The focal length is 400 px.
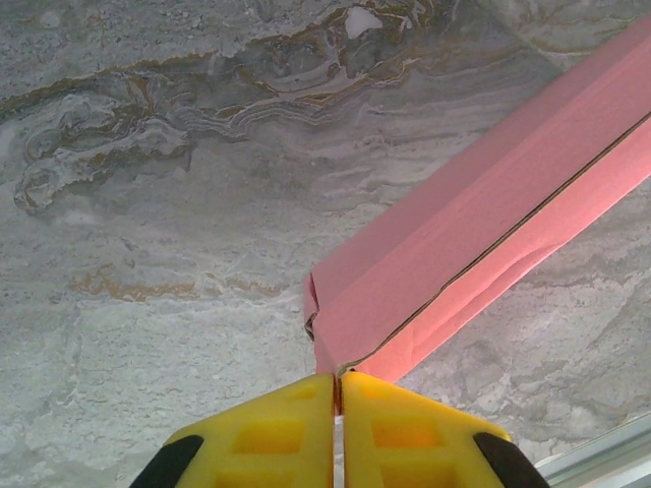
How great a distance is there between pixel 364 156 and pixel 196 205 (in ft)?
0.34

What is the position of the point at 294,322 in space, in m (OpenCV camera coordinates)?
(-0.021, 0.046, 0.236)

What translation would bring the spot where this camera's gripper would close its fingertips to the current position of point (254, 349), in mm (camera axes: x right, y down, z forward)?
(-46, 27, 142)

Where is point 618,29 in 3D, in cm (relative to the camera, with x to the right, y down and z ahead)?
(17.8, -13.3, 24.4)

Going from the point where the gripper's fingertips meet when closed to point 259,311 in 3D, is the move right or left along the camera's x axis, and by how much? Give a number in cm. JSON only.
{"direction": "left", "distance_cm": 4.3}

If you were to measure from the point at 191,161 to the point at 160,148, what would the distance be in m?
0.02

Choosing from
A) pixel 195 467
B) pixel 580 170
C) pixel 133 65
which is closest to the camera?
pixel 195 467

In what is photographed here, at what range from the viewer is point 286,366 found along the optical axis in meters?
0.24

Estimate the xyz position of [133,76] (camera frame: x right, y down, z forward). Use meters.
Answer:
(-0.115, -0.098, 0.230)

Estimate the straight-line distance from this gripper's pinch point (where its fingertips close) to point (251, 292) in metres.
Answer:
0.15

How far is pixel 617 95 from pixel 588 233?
15.6 cm

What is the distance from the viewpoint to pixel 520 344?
0.24m

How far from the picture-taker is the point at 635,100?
0.370 ft

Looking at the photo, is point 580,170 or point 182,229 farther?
point 182,229

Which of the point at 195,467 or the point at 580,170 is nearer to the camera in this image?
the point at 195,467

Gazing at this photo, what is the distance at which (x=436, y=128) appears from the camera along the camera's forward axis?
9.41 inches

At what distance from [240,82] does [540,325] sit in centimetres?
23.2

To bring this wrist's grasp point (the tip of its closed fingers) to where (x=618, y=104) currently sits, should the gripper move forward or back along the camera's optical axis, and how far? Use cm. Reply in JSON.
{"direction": "forward", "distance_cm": 2.0}

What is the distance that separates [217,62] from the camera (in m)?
0.23

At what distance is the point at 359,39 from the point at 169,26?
112 millimetres

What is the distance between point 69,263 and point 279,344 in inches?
5.13

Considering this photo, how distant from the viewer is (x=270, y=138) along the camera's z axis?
0.23 meters

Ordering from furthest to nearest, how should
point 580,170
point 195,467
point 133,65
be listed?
point 133,65 → point 580,170 → point 195,467

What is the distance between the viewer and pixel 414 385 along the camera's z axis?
240mm

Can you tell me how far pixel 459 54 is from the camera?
23.9 centimetres

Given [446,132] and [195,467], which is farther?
[446,132]

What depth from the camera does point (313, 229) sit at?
23.6cm
